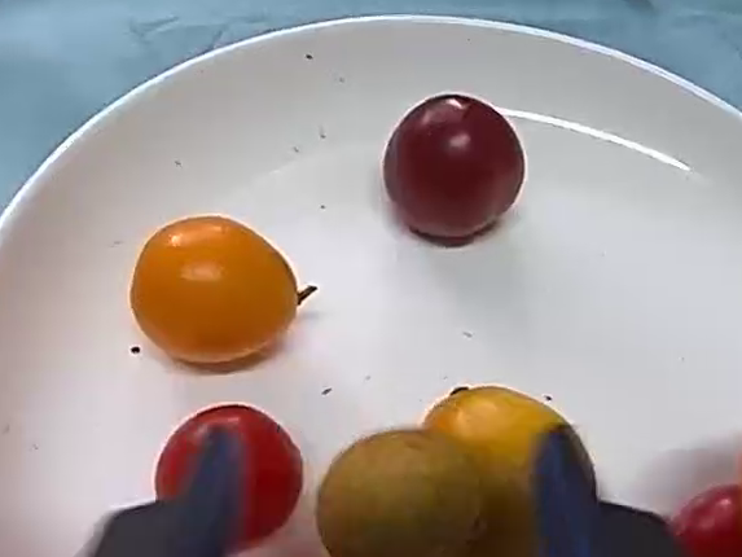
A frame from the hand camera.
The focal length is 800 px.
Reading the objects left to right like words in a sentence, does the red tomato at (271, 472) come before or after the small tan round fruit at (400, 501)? before
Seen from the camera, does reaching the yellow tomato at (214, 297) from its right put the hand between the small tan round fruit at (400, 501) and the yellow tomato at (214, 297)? yes
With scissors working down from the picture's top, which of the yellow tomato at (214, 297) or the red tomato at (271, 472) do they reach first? the yellow tomato
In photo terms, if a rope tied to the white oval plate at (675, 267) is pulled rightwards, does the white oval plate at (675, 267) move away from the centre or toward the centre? away from the centre
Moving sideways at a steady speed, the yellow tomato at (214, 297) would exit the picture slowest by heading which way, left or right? right
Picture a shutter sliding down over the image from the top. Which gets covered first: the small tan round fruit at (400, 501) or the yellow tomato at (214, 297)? the yellow tomato
